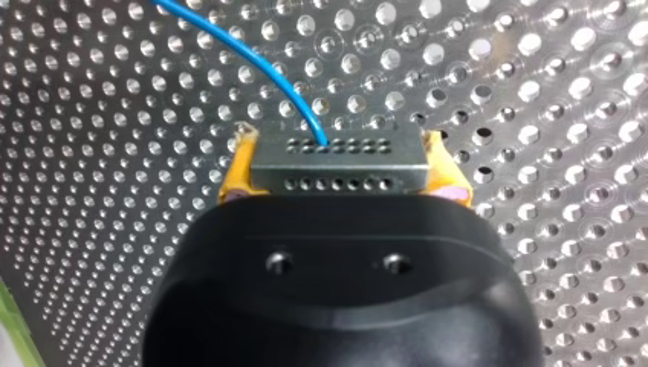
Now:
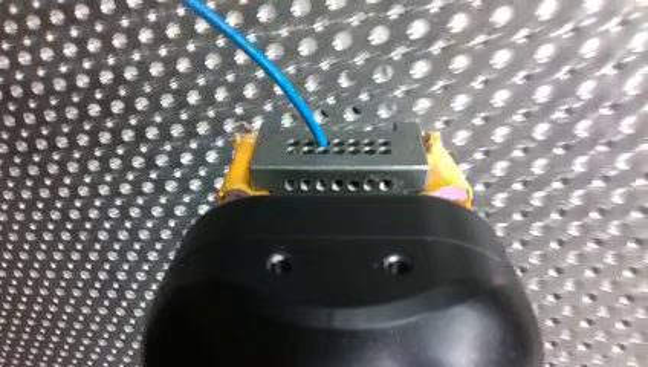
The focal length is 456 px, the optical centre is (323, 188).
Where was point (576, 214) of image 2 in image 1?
out of view
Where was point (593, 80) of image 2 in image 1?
out of view
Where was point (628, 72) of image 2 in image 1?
out of view
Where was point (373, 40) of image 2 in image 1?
out of view
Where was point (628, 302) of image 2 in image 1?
out of view
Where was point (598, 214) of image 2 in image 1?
out of view
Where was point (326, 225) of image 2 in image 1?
on the gripper
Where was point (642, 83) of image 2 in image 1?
out of view
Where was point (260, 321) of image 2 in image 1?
on the gripper
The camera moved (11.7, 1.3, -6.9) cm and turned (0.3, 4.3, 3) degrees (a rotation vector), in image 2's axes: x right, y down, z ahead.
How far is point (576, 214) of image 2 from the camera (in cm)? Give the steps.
Match in image 1: out of view, so can't triangulate
Estimated depth ≈ 25.8 cm
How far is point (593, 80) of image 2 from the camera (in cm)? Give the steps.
Match in image 1: out of view, so can't triangulate
Estimated depth ≈ 22.4 cm
